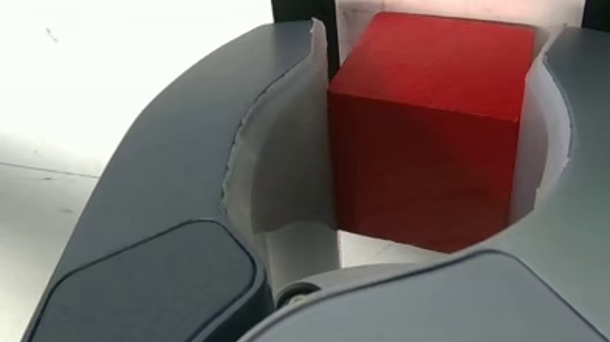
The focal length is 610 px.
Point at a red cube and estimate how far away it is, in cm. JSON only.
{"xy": [428, 129], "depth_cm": 11.9}
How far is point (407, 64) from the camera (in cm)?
13.1
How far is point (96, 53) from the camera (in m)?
0.193
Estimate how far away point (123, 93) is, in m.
0.199
